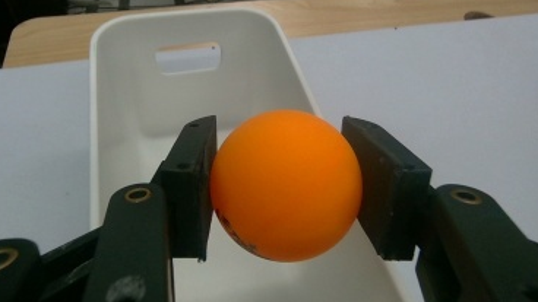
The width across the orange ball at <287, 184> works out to 0.041 metres.
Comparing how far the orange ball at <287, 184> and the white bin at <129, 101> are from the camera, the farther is the white bin.
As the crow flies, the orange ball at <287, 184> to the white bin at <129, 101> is 0.158 metres.
